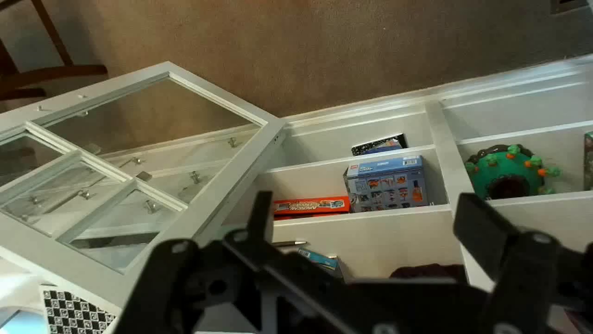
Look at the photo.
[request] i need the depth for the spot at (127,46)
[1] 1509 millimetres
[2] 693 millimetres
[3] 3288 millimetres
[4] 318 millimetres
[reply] [1] 1509 millimetres
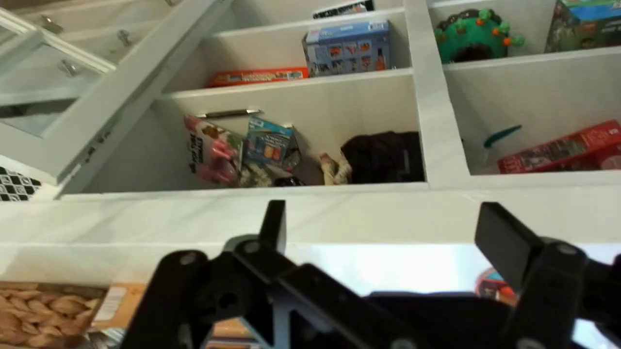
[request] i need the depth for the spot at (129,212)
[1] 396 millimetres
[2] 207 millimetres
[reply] [1] 396 millimetres
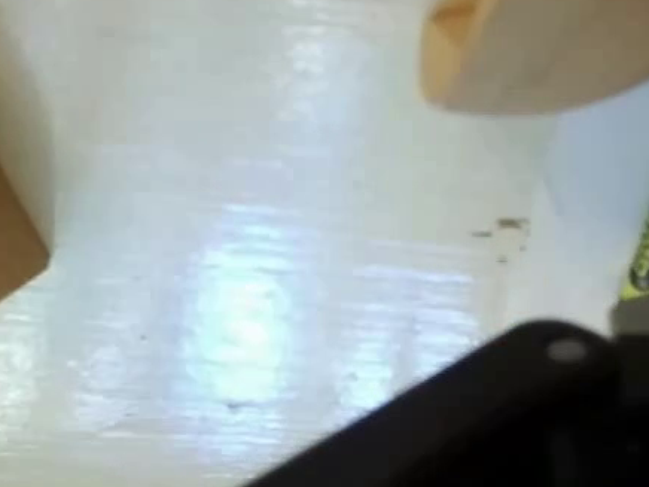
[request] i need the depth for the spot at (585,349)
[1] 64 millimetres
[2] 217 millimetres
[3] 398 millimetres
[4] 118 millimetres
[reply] [4] 118 millimetres
